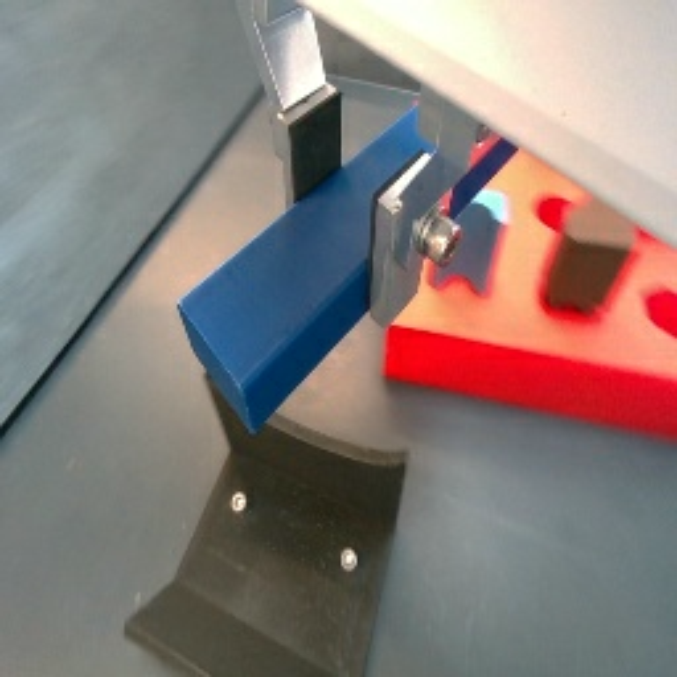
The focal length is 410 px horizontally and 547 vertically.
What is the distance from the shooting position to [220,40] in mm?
508

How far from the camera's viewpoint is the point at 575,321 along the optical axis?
0.28m

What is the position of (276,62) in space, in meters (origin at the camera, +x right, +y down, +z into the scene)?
(-0.016, -0.061, 0.121)

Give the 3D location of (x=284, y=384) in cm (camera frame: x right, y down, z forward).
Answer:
(-1.3, 1.0, 11.6)

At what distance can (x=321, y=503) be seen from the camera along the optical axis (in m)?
0.27

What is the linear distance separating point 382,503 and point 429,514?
0.04m

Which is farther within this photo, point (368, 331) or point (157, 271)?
point (157, 271)

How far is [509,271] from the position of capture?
299mm

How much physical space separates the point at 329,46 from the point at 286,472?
1.448ft

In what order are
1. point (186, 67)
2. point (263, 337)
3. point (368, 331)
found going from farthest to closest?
point (186, 67) > point (368, 331) > point (263, 337)

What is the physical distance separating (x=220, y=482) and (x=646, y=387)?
0.28 m

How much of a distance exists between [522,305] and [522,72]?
246 millimetres

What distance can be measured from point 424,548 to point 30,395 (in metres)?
0.31

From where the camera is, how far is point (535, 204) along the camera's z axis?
335 mm

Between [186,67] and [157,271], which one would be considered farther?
[186,67]

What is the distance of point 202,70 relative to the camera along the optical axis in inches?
18.94

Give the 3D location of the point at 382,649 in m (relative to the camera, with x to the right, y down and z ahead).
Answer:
(0.029, 0.132, 0.233)

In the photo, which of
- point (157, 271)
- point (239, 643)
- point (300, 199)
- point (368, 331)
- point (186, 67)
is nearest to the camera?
point (300, 199)

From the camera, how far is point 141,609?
0.722 feet

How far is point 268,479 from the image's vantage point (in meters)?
0.28

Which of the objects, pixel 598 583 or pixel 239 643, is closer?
pixel 239 643

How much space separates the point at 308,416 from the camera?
1.007 ft

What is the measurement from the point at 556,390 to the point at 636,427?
0.199 ft
